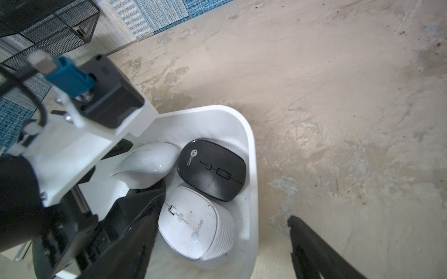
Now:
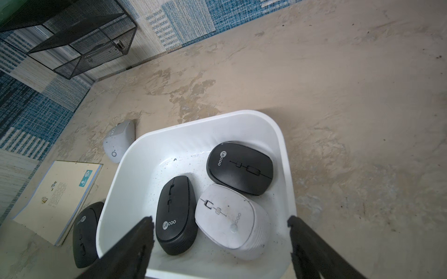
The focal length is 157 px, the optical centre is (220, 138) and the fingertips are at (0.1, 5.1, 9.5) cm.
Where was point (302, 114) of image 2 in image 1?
[276, 96]
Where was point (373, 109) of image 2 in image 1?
[344, 87]
